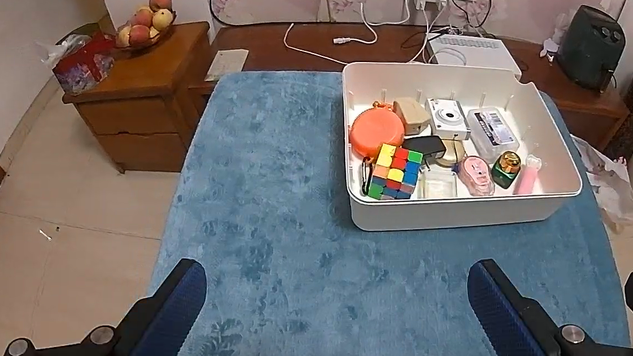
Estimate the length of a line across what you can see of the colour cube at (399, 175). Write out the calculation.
Real size ≈ 5.5 cm
Edges: (373, 169), (417, 180)
Size in the image = √((417 − 373)² + (180 − 169)²) = 45 px
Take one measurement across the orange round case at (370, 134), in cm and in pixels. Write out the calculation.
Real size ≈ 7.6 cm
Edges: (351, 144), (400, 119)
Size in the image = √((400 − 351)² + (144 − 119)²) = 55 px
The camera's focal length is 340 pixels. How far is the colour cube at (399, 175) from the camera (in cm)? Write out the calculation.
Depth = focal length × real size ÷ size in the image = 340 × 5.5 ÷ 45 = 41.6 cm
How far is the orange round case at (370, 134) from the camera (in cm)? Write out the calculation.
Depth = focal length × real size ÷ size in the image = 340 × 7.6 ÷ 55 = 47.0 cm
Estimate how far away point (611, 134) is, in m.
1.091
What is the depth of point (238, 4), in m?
1.189
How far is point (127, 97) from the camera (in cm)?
91.5
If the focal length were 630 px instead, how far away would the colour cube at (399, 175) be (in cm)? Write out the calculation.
Depth = focal length × real size ÷ size in the image = 630 × 5.5 ÷ 45 = 77.0 cm
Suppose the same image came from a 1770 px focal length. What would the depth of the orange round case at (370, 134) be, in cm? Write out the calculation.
Depth = focal length × real size ÷ size in the image = 1770 × 7.6 ÷ 55 = 244.6 cm
